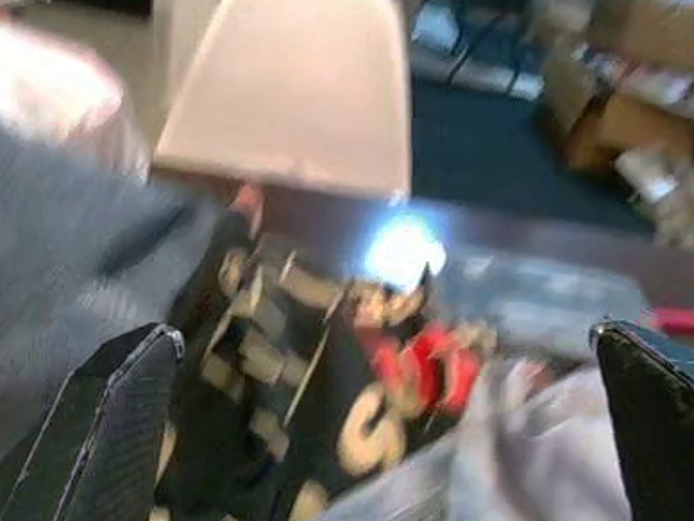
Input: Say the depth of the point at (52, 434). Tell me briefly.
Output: Roughly 81 mm.
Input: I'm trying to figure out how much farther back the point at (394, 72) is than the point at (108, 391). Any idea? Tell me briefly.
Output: My estimate is 938 mm.
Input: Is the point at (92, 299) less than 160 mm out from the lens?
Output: no
